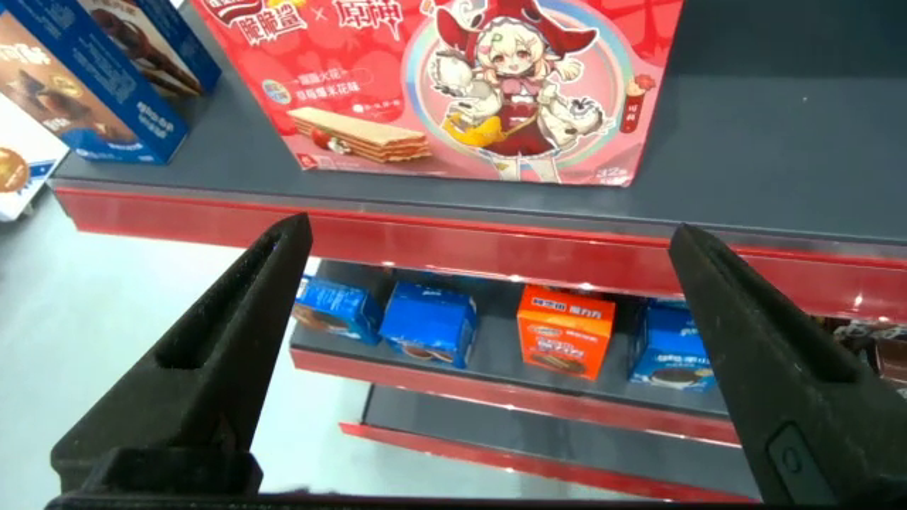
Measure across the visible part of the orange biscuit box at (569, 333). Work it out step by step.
Physical size ≈ 9.9 cm
Edges: (519, 323), (608, 342)
Size in the image = √((608 - 519)² + (342 - 323)²) = 91 px
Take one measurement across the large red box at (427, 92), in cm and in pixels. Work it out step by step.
Physical size ≈ 22.1 cm
Edges: (254, 92), (656, 92)
Size in the image = 656 - 254 = 402 px
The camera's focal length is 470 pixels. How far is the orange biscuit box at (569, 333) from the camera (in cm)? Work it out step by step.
Depth = focal length × physical size / size in the image = 470 × 9.9 / 91 = 51.1 cm
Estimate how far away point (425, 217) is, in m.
0.298
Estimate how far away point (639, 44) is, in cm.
19.8
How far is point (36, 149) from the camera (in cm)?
194.3
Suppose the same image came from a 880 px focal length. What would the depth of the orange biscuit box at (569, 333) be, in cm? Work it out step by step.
Depth = focal length × physical size / size in the image = 880 × 9.9 / 91 = 95.7 cm
